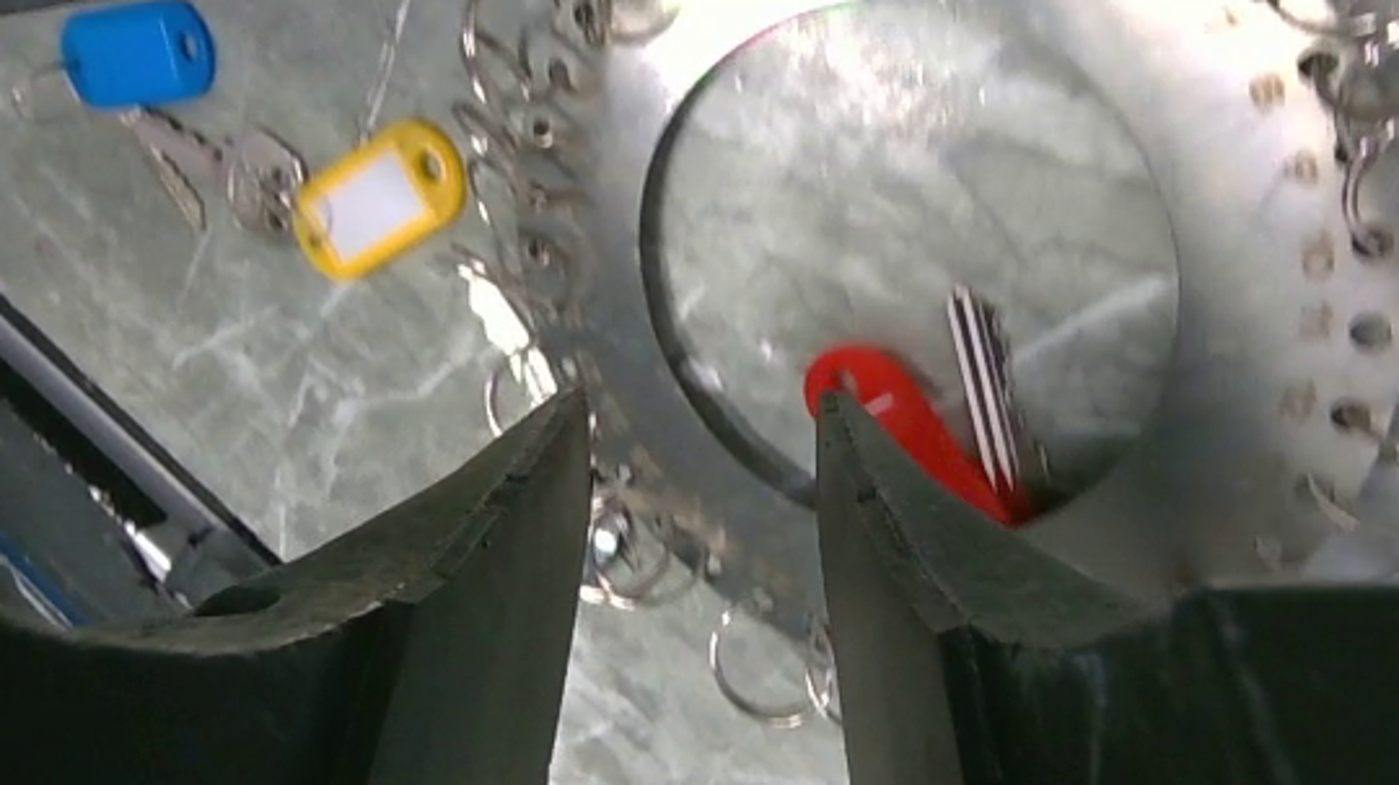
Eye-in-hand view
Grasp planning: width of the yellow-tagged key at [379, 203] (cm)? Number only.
2
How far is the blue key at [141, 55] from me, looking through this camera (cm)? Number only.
22
